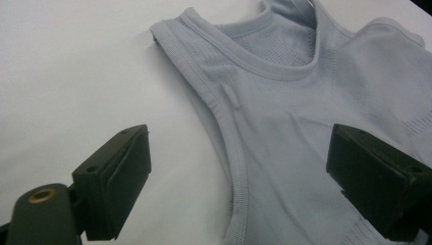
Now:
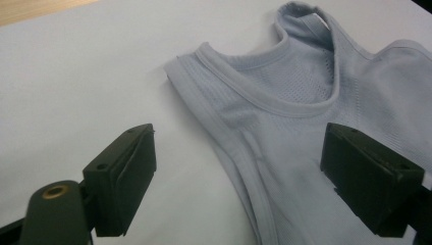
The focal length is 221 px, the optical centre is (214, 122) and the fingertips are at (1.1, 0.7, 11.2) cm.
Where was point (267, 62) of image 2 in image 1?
[249, 32]
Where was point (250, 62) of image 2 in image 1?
[232, 30]
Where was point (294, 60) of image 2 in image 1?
[277, 33]
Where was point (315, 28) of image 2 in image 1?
[300, 4]
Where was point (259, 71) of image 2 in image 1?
[240, 40]
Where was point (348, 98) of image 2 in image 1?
[326, 68]
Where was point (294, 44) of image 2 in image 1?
[279, 19]
